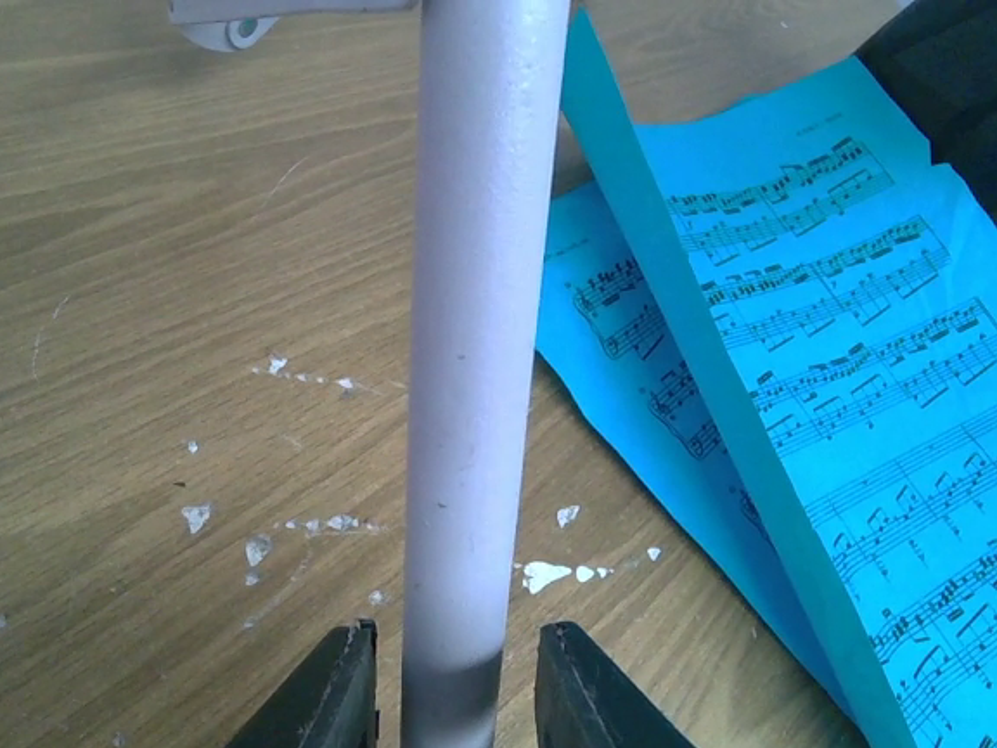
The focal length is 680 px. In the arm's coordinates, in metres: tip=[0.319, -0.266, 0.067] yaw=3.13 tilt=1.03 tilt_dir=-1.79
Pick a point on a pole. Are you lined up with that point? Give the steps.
Pole: at (494, 52)
Spot straight below the gripper: (456, 666)
Error right in the picture ≈ -0.017 m, ignoring height (the point only appears right of the landing spot because of the viewpoint)
Error up in the picture ≈ 0.038 m
Picture right, in the arm's axes = (cos(yaw), sin(yaw)) = (cos(3.13), sin(3.13)) = (-1.000, 0.012)
Picture up, in the arm's axes = (-sin(yaw), cos(yaw)) = (-0.012, -1.000)
Move = error right × picture right + error up × picture up = -0.017 × (-1.000, 0.012) + 0.038 × (-0.012, -1.000) = (0.017, -0.038) m
New position = tip + move = (0.319, -0.266) + (0.017, -0.038) = (0.336, -0.304) m
Length of the move = √(0.017² + (-0.038)²) = 0.042 m
Lined up (within 0.02 m)? 0.042 ≥ 0.02, so no
